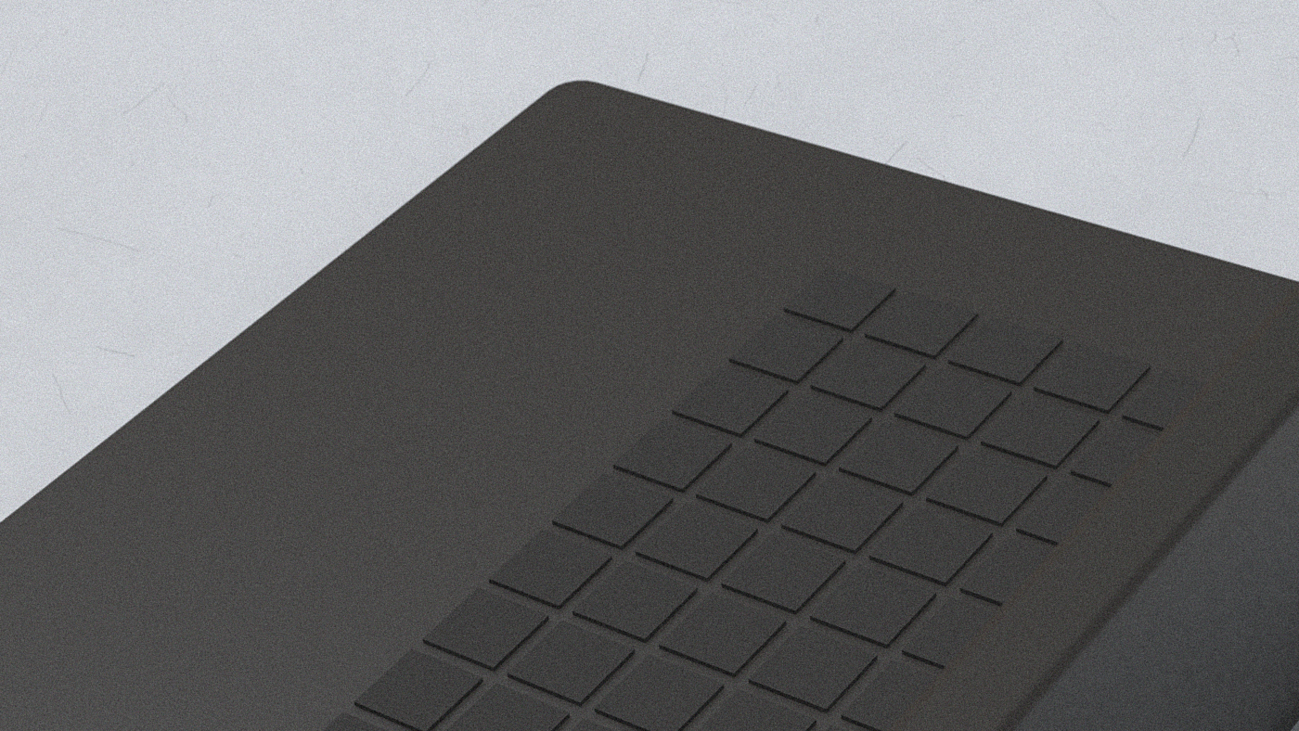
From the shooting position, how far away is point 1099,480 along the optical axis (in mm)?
628

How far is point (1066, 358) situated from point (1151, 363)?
0.053 feet

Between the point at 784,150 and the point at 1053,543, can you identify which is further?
the point at 784,150

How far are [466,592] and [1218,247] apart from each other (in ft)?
0.60

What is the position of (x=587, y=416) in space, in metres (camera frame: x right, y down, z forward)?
(-0.012, 0.010, 0.663)

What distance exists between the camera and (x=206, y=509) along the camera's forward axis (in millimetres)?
652

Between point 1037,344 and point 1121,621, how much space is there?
0.35 metres

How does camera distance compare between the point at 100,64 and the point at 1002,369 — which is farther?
the point at 100,64

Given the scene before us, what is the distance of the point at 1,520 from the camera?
0.68 metres

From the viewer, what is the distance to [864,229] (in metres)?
0.70

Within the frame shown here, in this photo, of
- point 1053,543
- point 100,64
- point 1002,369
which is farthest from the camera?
point 100,64

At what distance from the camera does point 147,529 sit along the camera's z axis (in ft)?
2.13

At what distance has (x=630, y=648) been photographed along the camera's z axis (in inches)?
23.78

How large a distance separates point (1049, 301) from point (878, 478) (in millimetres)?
64

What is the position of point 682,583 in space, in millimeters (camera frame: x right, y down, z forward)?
(6, 39, 617)

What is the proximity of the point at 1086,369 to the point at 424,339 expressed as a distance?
0.433ft

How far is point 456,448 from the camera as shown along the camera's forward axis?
65.9 cm

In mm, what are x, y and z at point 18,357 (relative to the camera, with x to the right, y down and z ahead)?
(-131, -2, 722)

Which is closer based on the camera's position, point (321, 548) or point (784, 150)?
point (321, 548)

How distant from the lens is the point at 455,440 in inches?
26.03

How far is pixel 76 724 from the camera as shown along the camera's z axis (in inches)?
23.83

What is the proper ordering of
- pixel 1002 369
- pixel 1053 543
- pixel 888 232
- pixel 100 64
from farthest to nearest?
pixel 100 64 > pixel 888 232 > pixel 1002 369 > pixel 1053 543

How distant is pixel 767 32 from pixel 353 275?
136 mm
